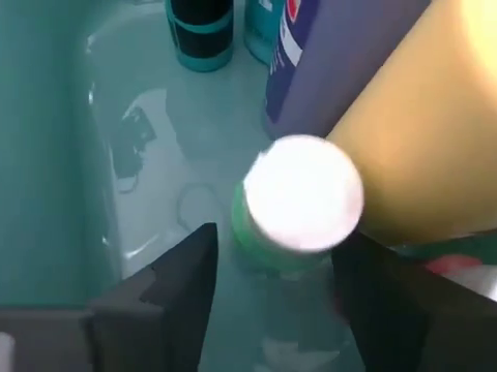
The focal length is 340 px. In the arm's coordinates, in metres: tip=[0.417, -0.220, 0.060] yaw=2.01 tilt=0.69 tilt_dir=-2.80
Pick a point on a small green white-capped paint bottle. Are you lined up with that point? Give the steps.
Small green white-capped paint bottle: pixel (297, 208)
Where the gripper would land if lowered straight down: (280, 244)
Gap right in the picture: about -0.003 m
Gap up in the picture: about 0.003 m
Picture right, in the arm's axes = (cos(yaw), sin(yaw)) = (cos(2.01), sin(2.01)) = (-0.425, 0.905)
Picture up, in the arm's axes = (-sin(yaw), cos(yaw)) = (-0.905, -0.425)
Move = gap right * picture right + gap up * picture up = -0.003 * (-0.425, 0.905) + 0.003 * (-0.905, -0.425) = (-0.001, -0.004) m
Target = tip + move = (0.417, -0.220) + (-0.001, -0.004) = (0.416, -0.224) m
Distance to move = sqrt((-0.001)^2 + (-0.004)^2) = 0.004 m
Lined up (within 0.02 m)? 0.004 < 0.02, so yes
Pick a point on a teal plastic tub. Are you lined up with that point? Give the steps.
Teal plastic tub: pixel (24, 155)
Where the gripper would land if lowered straight down: (280, 244)
Gap right in the picture: about -0.094 m
Gap up in the picture: about 0.033 m
Picture right, in the arm's axes = (cos(yaw), sin(yaw)) = (cos(2.01), sin(2.01)) = (-0.425, 0.905)
Picture up, in the arm's axes = (-sin(yaw), cos(yaw)) = (-0.905, -0.425)
Move = gap right * picture right + gap up * picture up = -0.094 * (-0.425, 0.905) + 0.033 * (-0.905, -0.425) = (0.010, -0.099) m
Target = tip + move = (0.417, -0.220) + (0.010, -0.099) = (0.427, -0.319) m
Distance to move = sqrt(0.010^2 + (-0.099)^2) = 0.100 m
Lined up (within 0.02 m)? 0.100 >= 0.02, so no
